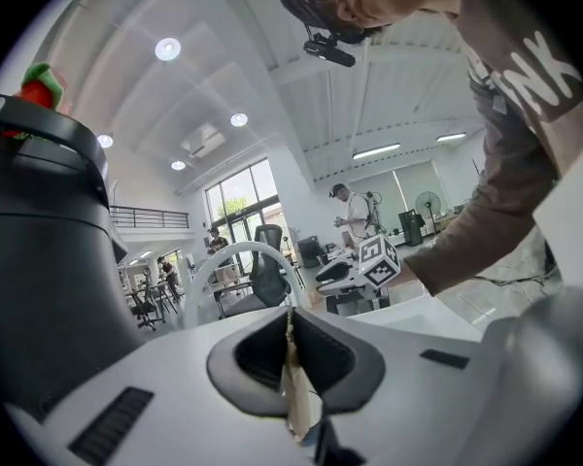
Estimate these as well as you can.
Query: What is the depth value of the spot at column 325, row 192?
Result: About 4623 millimetres.
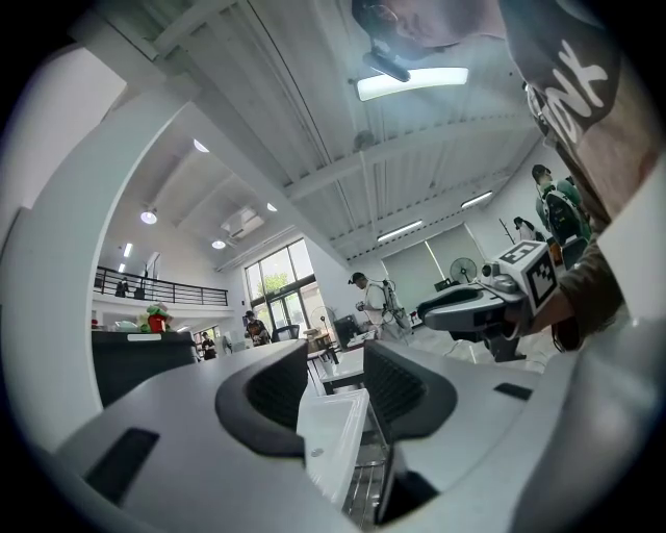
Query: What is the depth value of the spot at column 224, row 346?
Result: About 5477 millimetres.
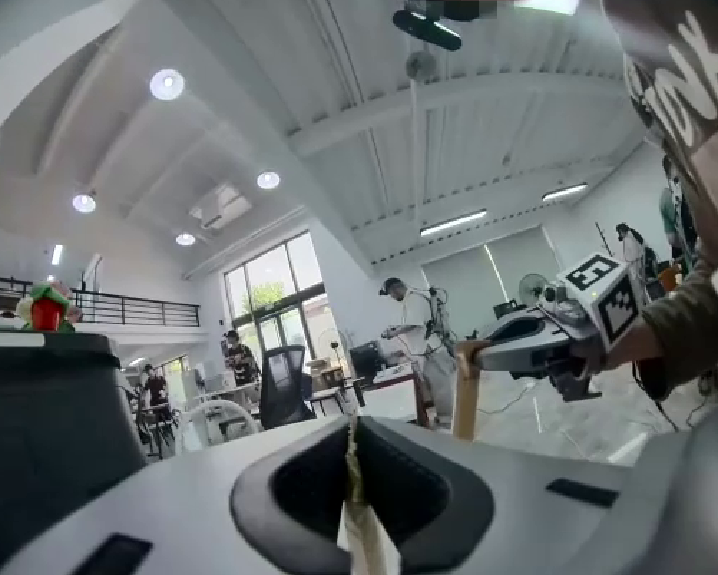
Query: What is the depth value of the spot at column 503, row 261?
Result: About 4695 millimetres.
